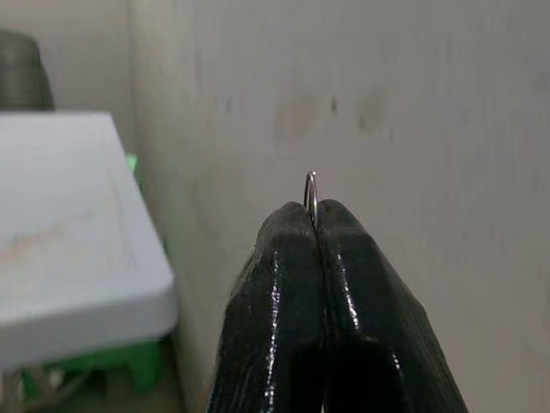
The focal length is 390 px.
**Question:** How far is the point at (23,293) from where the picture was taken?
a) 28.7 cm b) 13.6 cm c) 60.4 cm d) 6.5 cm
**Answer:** a

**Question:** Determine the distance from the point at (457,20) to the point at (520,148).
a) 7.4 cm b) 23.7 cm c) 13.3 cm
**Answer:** a

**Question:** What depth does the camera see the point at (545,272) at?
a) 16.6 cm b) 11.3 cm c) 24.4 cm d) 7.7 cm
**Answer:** a

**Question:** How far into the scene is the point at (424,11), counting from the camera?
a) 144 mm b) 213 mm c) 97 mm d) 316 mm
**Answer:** b

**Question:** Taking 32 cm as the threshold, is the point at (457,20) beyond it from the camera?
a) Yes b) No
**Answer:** b

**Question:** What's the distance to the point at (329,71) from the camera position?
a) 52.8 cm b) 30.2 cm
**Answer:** b

